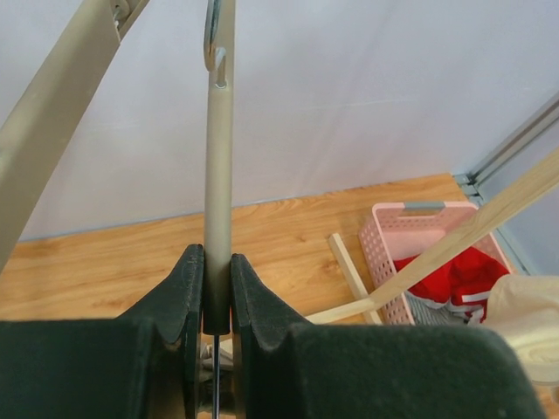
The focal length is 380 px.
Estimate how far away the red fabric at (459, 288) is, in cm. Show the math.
Physical span ~ 11.6 cm
Endpoints: (435, 306), (497, 262)
Span in the image = sqrt((497 - 435)**2 + (306 - 262)**2) = 76 px
Depth = focal length * physical span / span in the image = 380 * 11.6 / 76 = 58.0 cm
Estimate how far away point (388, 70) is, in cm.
50.3
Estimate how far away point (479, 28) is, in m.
0.481
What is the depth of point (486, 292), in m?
0.568
